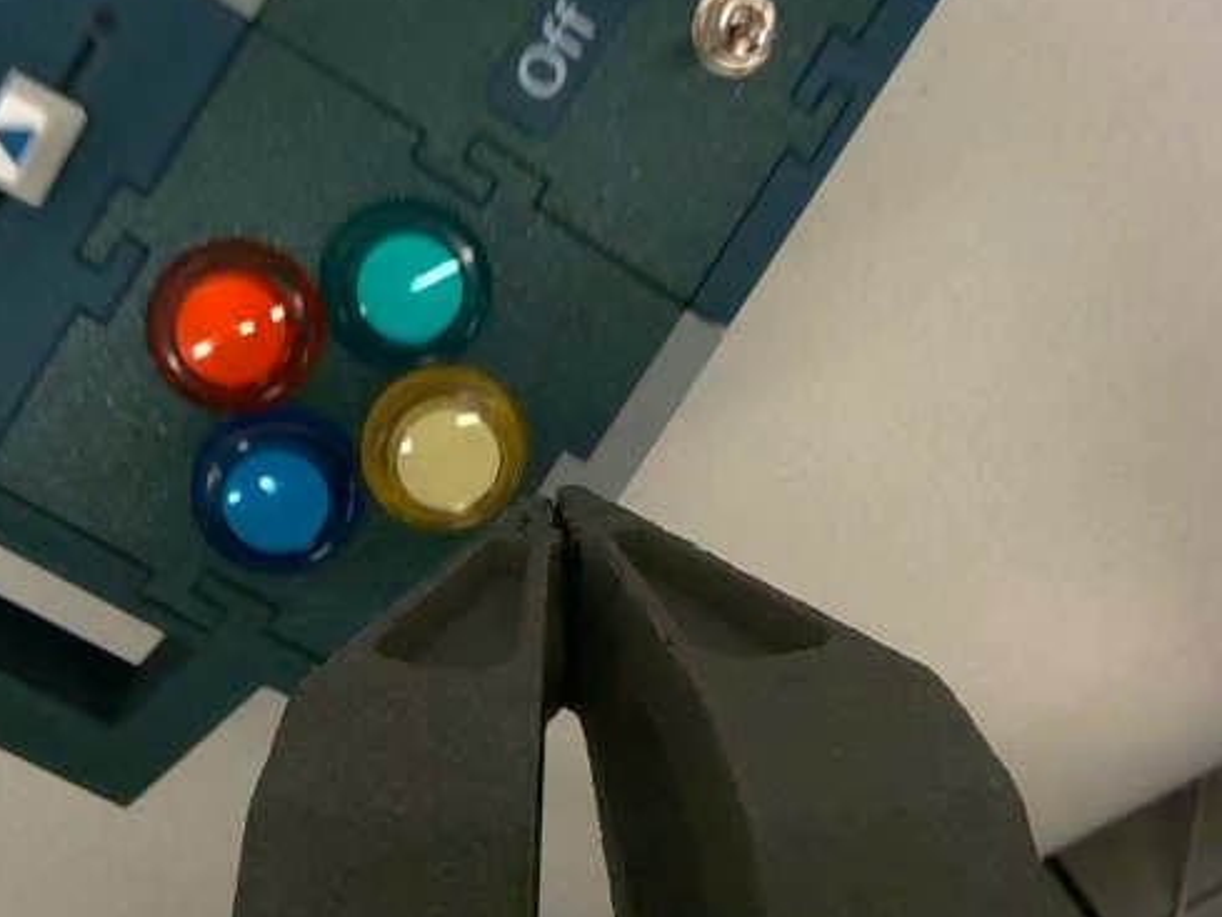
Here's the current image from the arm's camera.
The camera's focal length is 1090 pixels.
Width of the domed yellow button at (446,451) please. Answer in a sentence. The real-world width of the domed yellow button at (446,451) is close to 3 cm.
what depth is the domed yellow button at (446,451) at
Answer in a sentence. The domed yellow button at (446,451) has a depth from the camera of 21 cm.
